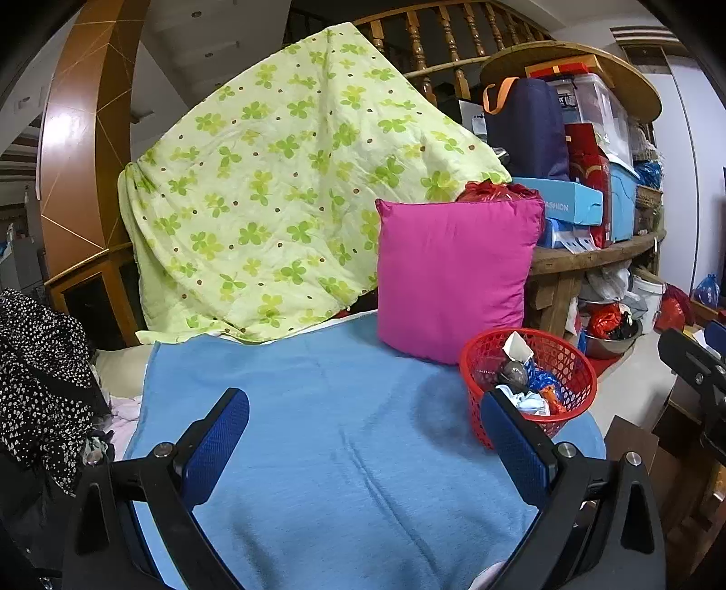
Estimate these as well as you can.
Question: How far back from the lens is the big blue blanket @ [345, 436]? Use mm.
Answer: I'd estimate 467 millimetres.

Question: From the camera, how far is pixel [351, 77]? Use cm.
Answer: Maybe 82.6 centimetres.

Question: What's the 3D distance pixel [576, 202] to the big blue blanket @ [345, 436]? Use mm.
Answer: Roughly 770 millimetres in a straight line.

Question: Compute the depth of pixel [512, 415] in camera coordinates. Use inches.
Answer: The camera is 3.4 inches from pixel [512, 415].

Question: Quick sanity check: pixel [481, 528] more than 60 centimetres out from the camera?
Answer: no

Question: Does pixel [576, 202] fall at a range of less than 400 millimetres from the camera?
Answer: no

